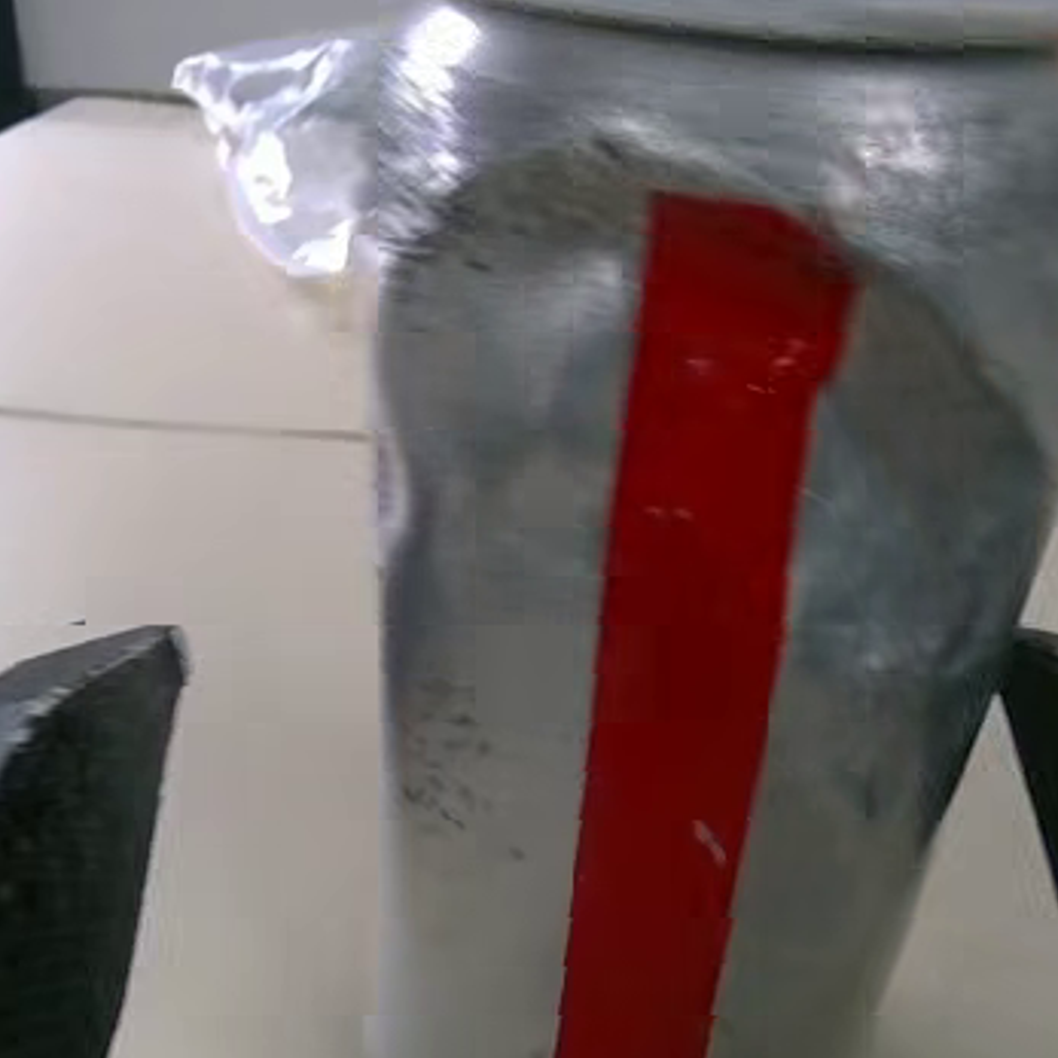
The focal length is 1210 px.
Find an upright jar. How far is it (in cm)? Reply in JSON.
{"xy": [739, 544], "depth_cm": 7.1}
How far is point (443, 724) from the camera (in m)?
0.083
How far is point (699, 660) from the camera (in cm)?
7.5
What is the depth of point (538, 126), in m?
0.066
